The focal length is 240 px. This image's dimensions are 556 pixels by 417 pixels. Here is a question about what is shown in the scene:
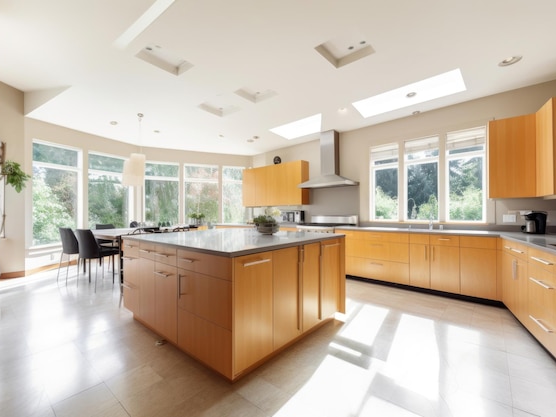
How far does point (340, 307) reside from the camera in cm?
267

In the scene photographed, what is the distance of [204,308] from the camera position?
5.62 ft

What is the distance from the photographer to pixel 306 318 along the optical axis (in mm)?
2190

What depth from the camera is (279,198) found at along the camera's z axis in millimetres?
5900

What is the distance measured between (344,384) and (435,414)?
51 centimetres

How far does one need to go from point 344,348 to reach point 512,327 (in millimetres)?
1816

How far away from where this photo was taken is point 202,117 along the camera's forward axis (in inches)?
177

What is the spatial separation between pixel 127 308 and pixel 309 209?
4067 mm

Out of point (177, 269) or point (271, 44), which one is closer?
point (177, 269)

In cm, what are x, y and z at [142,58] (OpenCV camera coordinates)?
(-159, -175, 283)

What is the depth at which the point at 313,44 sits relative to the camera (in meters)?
2.54

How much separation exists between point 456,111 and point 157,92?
4512mm

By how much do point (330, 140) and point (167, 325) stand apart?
428 cm

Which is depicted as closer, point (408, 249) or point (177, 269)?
point (177, 269)

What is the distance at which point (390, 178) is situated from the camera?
4542 mm

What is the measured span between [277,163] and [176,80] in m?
3.28

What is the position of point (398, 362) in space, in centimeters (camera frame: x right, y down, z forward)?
(92, 118, 190)

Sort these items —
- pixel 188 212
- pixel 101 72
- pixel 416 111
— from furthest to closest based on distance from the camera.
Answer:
pixel 188 212
pixel 416 111
pixel 101 72

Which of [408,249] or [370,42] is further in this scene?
[408,249]

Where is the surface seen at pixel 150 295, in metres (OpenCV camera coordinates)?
(-1.19, 0.81, 2.25)

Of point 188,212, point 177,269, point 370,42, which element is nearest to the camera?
point 177,269

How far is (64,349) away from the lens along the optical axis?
2016 millimetres

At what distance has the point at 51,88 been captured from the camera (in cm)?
378
